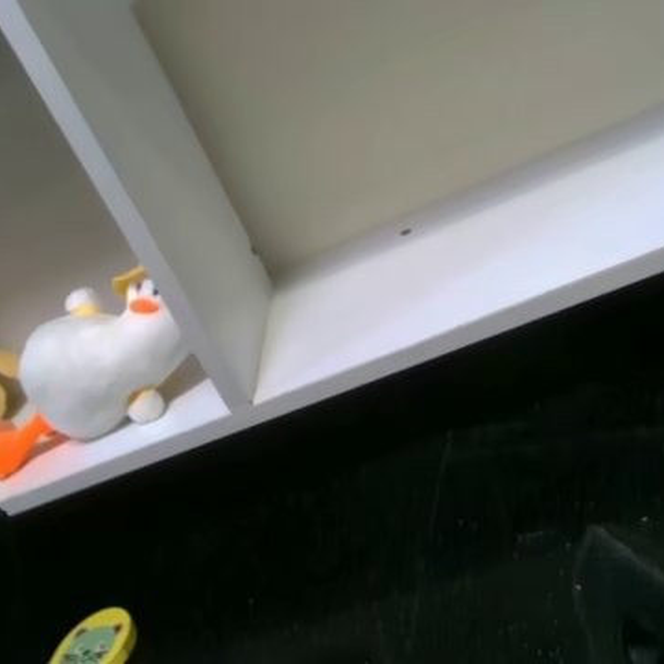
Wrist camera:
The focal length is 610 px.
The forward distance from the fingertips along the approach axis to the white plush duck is 223mm.
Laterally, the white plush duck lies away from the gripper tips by 122mm left.
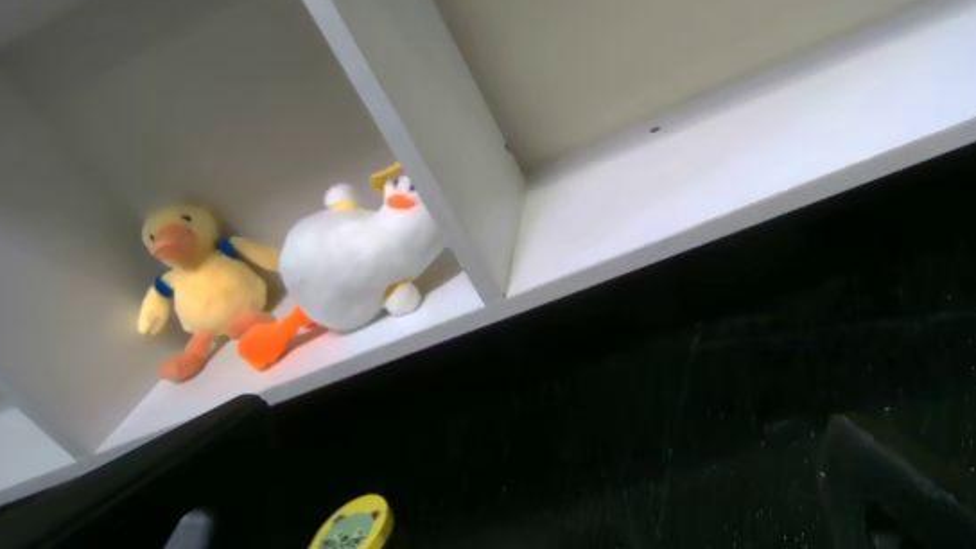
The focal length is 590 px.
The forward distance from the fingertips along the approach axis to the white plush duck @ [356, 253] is 223mm.
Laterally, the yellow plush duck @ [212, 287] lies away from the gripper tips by 265mm left.
